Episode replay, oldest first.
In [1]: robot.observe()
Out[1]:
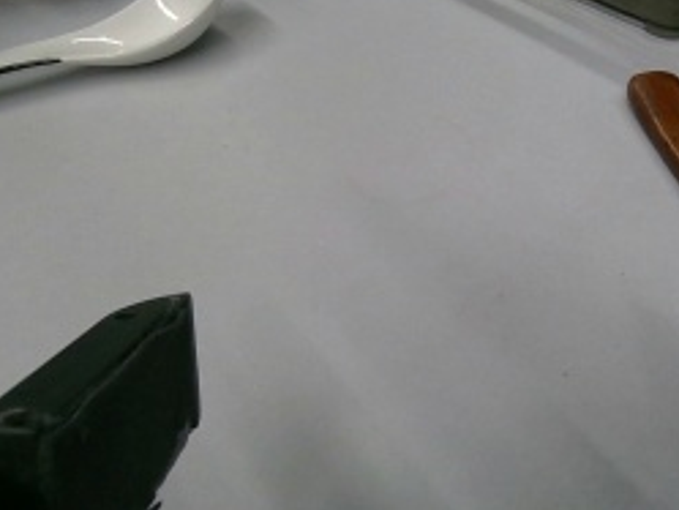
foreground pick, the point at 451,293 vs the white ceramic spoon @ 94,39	the point at 451,293
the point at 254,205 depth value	176 millimetres
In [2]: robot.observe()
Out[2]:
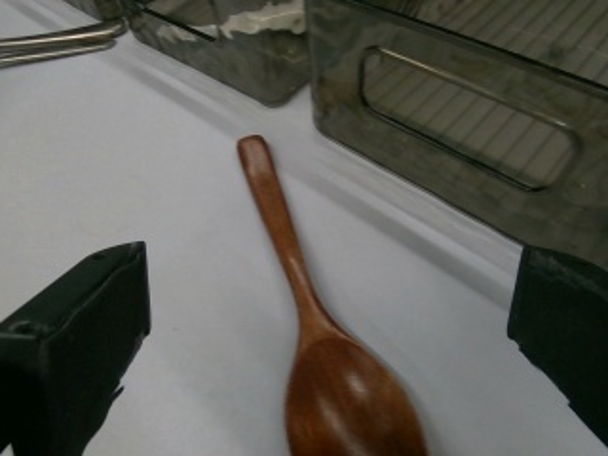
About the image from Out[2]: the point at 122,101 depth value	256 millimetres
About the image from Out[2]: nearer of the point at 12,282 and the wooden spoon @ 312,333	the wooden spoon @ 312,333
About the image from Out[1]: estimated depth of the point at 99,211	186 millimetres
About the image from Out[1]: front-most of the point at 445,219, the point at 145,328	the point at 145,328
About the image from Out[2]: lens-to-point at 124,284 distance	69 millimetres
